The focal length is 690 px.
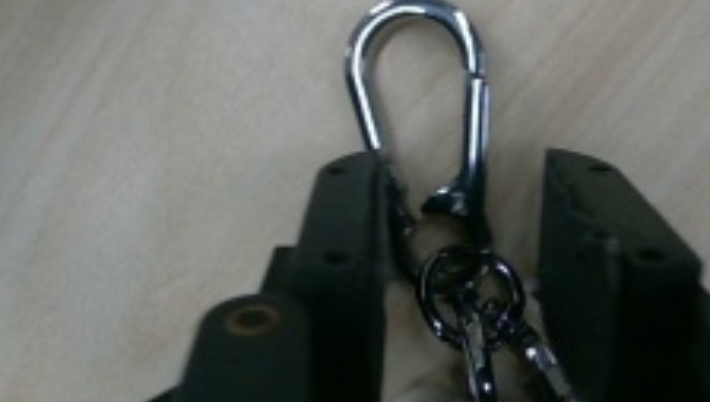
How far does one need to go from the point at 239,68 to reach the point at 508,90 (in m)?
0.043

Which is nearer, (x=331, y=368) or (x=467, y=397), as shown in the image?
(x=331, y=368)

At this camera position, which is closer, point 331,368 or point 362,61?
point 331,368

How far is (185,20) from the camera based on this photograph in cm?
11.1

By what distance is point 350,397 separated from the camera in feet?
0.237

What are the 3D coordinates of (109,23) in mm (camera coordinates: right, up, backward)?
(-39, 29, -113)

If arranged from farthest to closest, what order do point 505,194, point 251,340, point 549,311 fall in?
1. point 505,194
2. point 549,311
3. point 251,340

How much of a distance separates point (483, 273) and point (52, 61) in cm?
7.7

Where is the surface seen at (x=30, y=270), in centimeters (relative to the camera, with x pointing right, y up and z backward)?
(-5.4, -1.1, -11.9)

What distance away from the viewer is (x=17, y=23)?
0.114m

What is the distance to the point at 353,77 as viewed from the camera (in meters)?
0.108

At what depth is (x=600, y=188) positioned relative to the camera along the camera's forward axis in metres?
0.079

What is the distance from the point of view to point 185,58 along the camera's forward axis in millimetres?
112

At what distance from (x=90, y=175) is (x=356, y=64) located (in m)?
0.048

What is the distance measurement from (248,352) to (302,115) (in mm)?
54

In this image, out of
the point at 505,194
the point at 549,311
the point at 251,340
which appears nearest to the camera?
the point at 251,340

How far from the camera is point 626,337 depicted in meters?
0.068

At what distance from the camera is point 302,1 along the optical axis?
0.358 ft

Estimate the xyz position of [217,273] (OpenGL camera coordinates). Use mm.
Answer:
(-22, -12, -116)

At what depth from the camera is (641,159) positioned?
0.351 ft

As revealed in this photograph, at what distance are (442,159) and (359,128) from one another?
1.4cm

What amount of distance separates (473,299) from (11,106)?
81 millimetres

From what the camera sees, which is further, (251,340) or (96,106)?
(96,106)
